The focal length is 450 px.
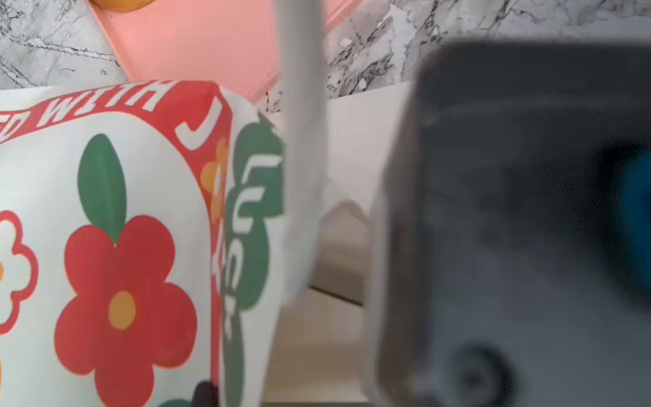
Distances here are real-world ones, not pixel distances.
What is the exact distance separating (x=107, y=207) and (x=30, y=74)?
25.2 centimetres

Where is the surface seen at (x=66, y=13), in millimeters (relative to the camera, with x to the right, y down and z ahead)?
(-194, -134, 298)

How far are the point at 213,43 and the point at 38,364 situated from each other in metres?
0.18

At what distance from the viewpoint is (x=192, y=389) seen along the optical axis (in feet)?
0.37

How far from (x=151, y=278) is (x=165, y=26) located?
0.20 metres

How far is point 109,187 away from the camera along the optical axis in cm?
12.7

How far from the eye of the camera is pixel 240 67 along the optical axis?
0.24 m

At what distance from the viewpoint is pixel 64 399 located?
11.8 cm

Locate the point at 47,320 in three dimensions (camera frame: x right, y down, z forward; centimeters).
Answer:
(-8.2, 3.3, 12.4)

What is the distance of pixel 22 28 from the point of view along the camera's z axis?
1.019 ft

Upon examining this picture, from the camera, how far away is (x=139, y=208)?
12.4cm

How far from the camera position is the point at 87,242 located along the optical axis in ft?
0.41

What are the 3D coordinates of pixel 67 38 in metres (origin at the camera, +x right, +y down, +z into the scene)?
(-0.189, -0.113, 0.292)

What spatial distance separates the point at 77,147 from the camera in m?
0.13

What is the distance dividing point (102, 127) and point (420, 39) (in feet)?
0.50

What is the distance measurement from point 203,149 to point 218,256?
29 mm

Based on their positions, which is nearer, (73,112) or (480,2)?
(73,112)

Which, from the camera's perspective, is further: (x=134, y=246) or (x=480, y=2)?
(x=480, y=2)

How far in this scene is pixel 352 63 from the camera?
0.751 feet

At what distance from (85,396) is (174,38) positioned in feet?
0.67
